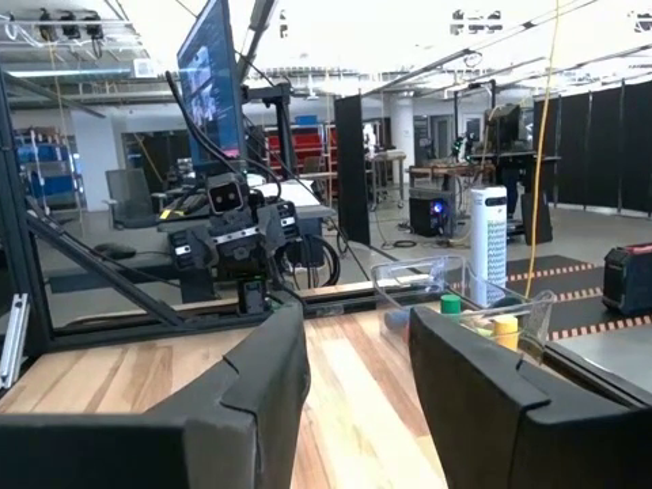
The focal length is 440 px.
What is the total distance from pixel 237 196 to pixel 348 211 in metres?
3.836

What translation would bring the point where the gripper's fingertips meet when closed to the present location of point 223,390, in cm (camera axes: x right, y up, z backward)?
(-2.4, -0.2, 4.5)

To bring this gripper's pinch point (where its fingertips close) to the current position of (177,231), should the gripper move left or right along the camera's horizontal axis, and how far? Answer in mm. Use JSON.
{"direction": "left", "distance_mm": 210}

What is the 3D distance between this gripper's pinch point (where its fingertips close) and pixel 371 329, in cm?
65.0

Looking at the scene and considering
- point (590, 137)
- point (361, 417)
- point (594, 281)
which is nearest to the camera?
point (361, 417)

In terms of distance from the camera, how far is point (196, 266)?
0.599 m

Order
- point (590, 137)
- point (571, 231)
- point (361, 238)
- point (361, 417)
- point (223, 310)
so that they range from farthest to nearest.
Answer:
point (590, 137) → point (571, 231) → point (361, 238) → point (223, 310) → point (361, 417)

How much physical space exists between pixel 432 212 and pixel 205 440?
16.531ft

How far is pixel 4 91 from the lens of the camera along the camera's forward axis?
2.087 feet

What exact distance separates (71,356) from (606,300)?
3030 millimetres

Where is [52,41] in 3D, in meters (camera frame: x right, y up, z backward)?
(-2.744, 2.033, -4.342)

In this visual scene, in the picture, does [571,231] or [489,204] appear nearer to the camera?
[489,204]

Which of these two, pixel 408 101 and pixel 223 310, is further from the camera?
pixel 408 101

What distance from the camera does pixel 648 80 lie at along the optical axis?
464.5cm

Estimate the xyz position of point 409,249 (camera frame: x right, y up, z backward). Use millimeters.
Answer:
(850, -49, -4538)

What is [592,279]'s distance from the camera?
3379mm

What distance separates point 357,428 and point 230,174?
14.80 inches

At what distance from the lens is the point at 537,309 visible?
60.0 centimetres

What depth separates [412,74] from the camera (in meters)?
5.047

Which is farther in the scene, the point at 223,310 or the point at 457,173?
the point at 457,173

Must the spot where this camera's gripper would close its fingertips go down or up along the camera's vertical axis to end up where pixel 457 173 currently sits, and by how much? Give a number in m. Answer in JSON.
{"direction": "up", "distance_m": 0.810}

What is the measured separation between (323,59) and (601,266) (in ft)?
11.347

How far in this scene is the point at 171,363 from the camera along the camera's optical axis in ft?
2.157

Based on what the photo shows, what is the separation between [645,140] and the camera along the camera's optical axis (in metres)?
4.701

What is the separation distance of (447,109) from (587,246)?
2214mm

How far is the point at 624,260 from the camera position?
104.11 inches

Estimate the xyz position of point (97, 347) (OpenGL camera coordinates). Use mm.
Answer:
(-388, -174, -736)
